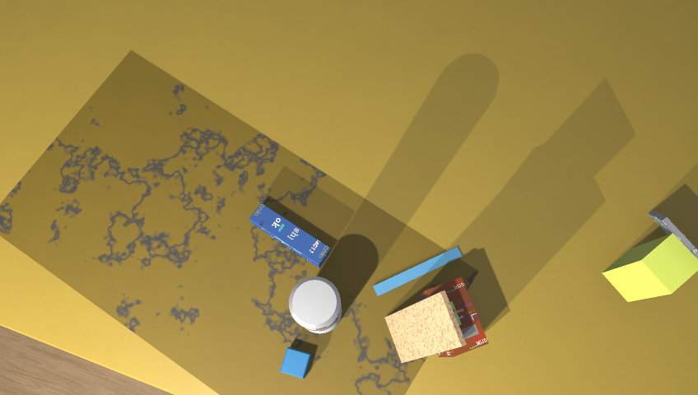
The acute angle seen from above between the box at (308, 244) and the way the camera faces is 57 deg.
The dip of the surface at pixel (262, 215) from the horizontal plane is 0 deg.
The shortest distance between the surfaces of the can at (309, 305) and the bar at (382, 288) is 4.6 cm.
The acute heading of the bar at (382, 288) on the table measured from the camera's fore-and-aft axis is 65 deg.
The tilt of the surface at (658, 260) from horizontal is 0 deg.
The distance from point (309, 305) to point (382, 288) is 15.6 cm.
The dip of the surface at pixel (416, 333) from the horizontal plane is 67 deg.
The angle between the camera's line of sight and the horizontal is 75 deg.
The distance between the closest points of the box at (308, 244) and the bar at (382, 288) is 6.9 cm.
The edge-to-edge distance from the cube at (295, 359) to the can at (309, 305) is 2.5 cm.
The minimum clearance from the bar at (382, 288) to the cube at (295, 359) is 10.6 cm.
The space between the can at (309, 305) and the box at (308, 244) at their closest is 2.7 cm.
